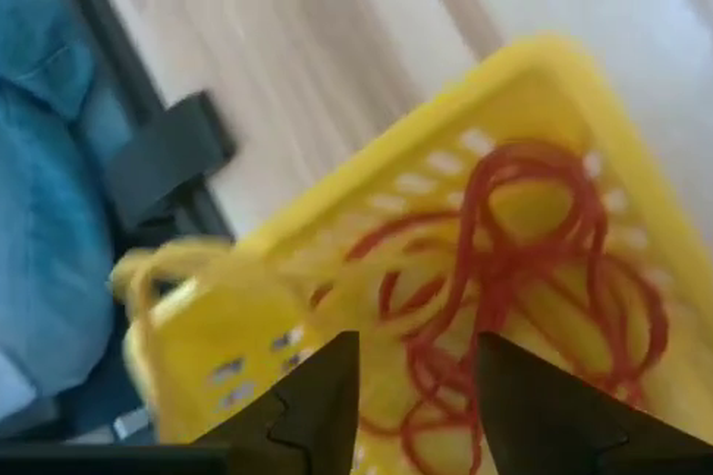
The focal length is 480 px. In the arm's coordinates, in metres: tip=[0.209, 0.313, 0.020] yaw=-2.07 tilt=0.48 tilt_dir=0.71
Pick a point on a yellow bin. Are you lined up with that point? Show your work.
Yellow bin: pixel (232, 334)
Where the gripper would land: (449, 321)
Gap right in the picture ≈ -0.051 m
Gap up in the picture ≈ -0.004 m
Picture right, in the arm's axes = (cos(yaw), sin(yaw)) = (cos(-2.07), sin(-2.07)) = (-0.479, -0.878)
Picture up, in the arm's axes = (-sin(yaw), cos(yaw)) = (0.878, -0.479)
Move = gap right × picture right + gap up × picture up = -0.051 × (-0.479, -0.878) + (-0.004) × (0.878, -0.479) = (0.021, 0.047) m
Goal = tip + move = (0.209, 0.313) + (0.021, 0.047) = (0.230, 0.360) m
Length of the move = √(0.021² + 0.047²) = 0.051 m
Lined up (within 0.02 m)? 0.051 ≥ 0.02, so no
